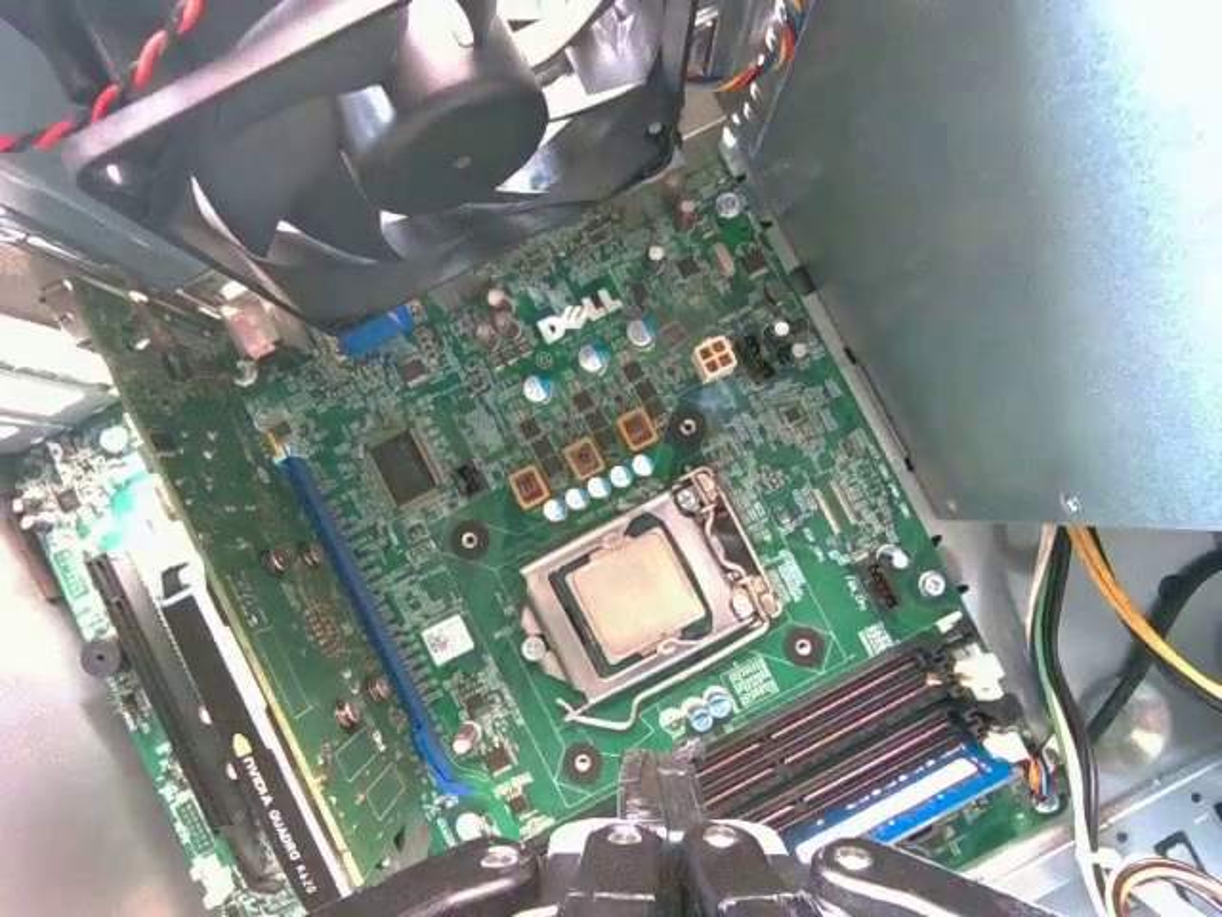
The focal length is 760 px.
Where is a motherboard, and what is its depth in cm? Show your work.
Position in the image: (575, 514)
Opposite edges: (260, 685), (869, 428)
Size in pixels = √((869 - 260)² + (685 - 428)²) = 661 px
True size ≈ 18.0 cm
Depth = focal length · true size / size in pixels = 760 · 18.0 / 661 = 20.7 cm
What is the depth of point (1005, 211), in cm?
13.9
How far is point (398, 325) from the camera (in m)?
0.231
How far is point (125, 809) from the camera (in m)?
0.225
